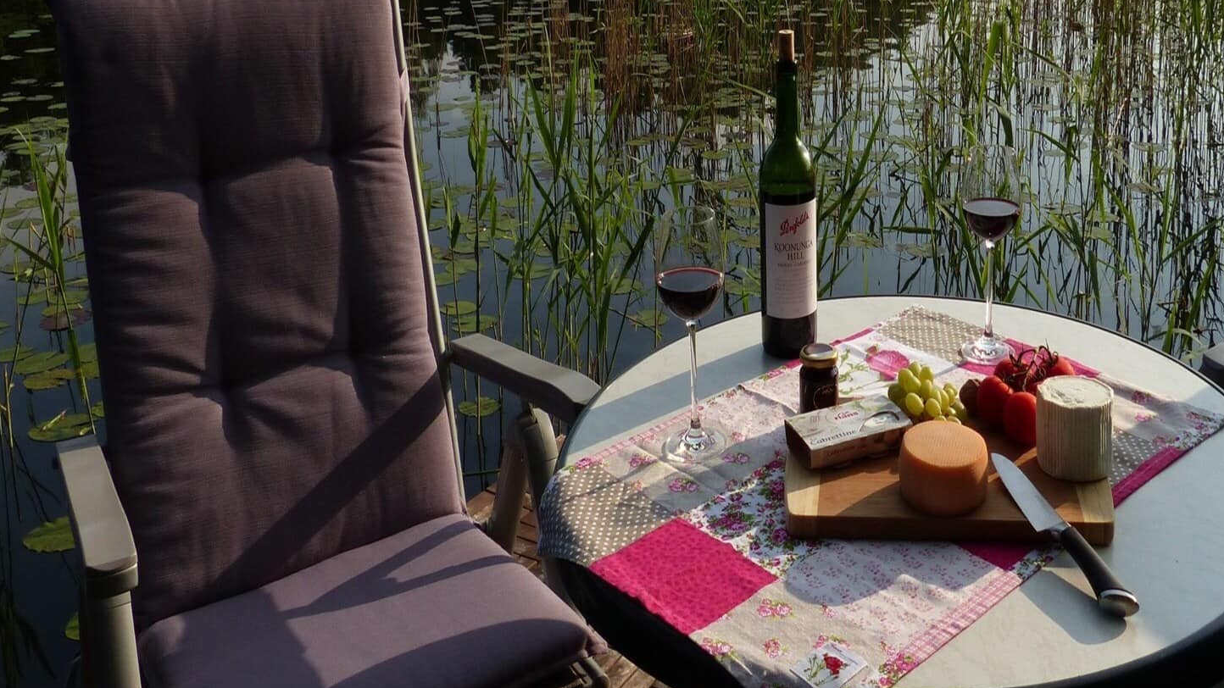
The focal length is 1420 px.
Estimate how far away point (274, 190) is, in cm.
146.1
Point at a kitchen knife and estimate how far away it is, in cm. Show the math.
Location: (1065, 539)
Opposite edges: (992, 454), (1132, 613)
Apparent span = sqrt((1132 - 992)^2 + (613 - 454)^2) = 212 px
Physical span: about 15.1 cm
Depth = focal length * physical span / apparent span = 1420 * 15.1 / 212 = 101.1 cm
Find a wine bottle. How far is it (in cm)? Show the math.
Location: (787, 219)
Opposite edges: (787, 30), (787, 355)
Apparent span = 355 - 30 = 325 px
Physical span: about 30.6 cm
Depth = focal length * physical span / apparent span = 1420 * 30.6 / 325 = 133.7 cm
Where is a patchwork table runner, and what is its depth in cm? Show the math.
Location: (808, 585)
Opposite edges: (544, 550), (1223, 424)
Apparent span = sqrt((1223 - 544)^2 + (550 - 424)^2) = 691 px
Physical span: about 50.5 cm
Depth = focal length * physical span / apparent span = 1420 * 50.5 / 691 = 103.8 cm
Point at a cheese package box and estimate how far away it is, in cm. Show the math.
Location: (845, 431)
Opposite edges: (788, 443), (910, 420)
Apparent span = sqrt((910 - 788)^2 + (443 - 420)^2) = 124 px
Physical span: about 9.9 cm
Depth = focal length * physical span / apparent span = 1420 * 9.9 / 124 = 113.4 cm
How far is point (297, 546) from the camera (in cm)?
143.7
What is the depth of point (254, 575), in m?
1.407
